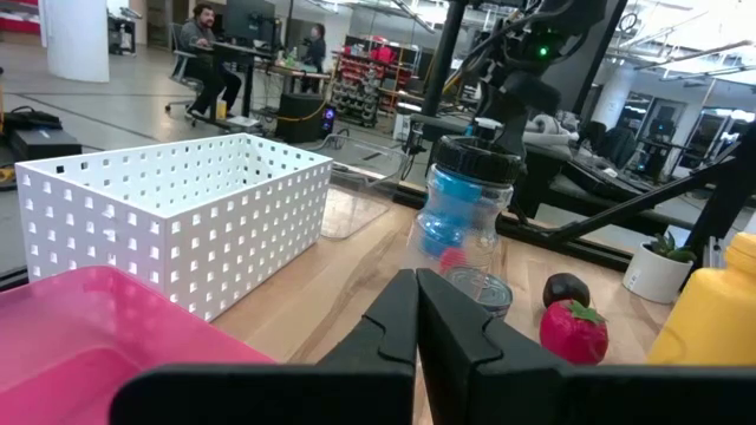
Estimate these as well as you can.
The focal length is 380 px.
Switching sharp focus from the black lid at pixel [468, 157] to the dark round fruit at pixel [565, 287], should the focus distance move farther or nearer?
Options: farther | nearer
farther
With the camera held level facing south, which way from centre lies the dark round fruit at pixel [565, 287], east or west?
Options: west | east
west
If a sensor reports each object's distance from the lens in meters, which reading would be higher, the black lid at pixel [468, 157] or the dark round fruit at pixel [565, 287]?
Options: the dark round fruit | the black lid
the dark round fruit
